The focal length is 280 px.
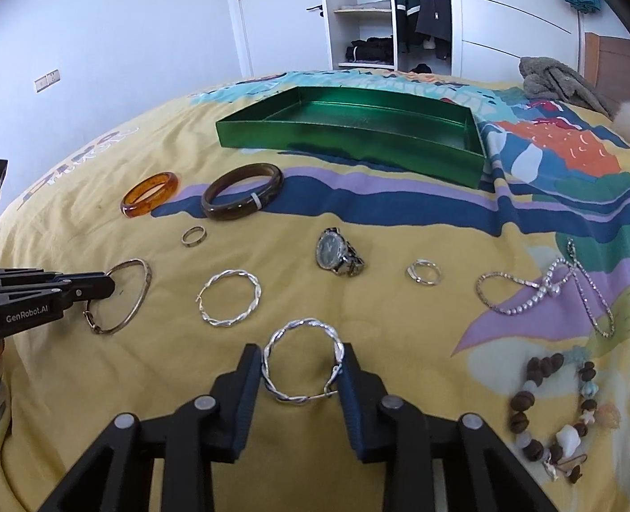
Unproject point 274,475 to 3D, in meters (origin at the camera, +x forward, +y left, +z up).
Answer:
(0.080, 0.014, -0.084)

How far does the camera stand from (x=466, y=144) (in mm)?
291

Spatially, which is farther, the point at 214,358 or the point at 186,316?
the point at 186,316

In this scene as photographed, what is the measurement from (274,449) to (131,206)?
269mm

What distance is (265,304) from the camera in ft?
0.490

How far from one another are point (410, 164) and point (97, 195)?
0.396 metres

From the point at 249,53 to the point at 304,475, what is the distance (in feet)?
9.319

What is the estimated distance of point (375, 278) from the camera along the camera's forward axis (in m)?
0.158

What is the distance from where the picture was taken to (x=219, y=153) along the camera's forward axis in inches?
12.12

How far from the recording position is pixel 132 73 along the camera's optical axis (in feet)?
4.125

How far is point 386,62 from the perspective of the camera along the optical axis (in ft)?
4.369

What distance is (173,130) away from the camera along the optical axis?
0.431 m

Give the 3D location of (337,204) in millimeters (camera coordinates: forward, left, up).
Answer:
(209, -18, 40)

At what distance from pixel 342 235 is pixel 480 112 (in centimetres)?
45.1

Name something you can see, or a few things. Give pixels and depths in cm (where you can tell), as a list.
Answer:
- green tray (347, 133): 24.4 cm
- silver chain necklace (548, 290)
- watch (338, 254): 16.8 cm
- small ring (423, 272)
- bead-and-shell bracelet (557, 411)
- twisted silver hoop earring (303, 366)

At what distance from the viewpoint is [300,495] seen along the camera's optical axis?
7.3 cm

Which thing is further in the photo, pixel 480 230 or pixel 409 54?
pixel 409 54

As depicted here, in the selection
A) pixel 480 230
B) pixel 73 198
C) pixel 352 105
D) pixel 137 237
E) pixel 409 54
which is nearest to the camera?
pixel 480 230
